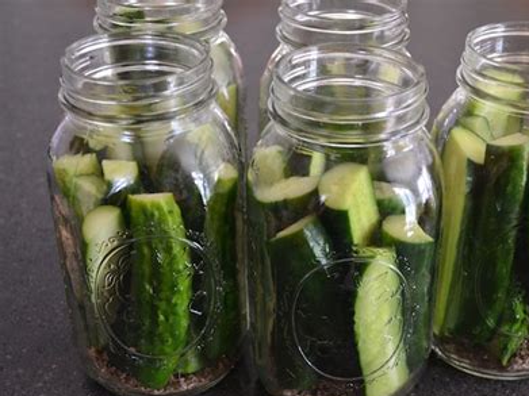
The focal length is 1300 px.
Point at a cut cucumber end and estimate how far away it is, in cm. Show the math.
Location: (405, 230)
Edges: (383, 223), (433, 239)
Span in the image = sqrt((433 - 383)^2 + (239 - 223)^2) = 52 px
True span: about 2.5 cm
Depth = focal length * true span / span in the image = 1300 * 2.5 / 52 = 62.5 cm
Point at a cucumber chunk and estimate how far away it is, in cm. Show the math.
Location: (495, 237)
Edges: (476, 339), (514, 134)
Span in the image = sqrt((514 - 476)^2 + (339 - 134)^2) = 208 px
True span: about 10.6 cm
Depth = focal length * true span / span in the image = 1300 * 10.6 / 208 = 66.2 cm
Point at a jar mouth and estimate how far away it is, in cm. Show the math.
Location: (348, 95)
Edges: (271, 92), (426, 95)
Span in the image = sqrt((426 - 271)^2 + (95 - 92)^2) = 155 px
True span: about 7.4 cm
Depth = focal length * true span / span in the image = 1300 * 7.4 / 155 = 62.1 cm
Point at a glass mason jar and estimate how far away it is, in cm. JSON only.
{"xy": [342, 231], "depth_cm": 61.4}
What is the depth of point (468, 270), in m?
0.676
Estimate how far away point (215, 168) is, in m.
0.644
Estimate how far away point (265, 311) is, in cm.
65.9
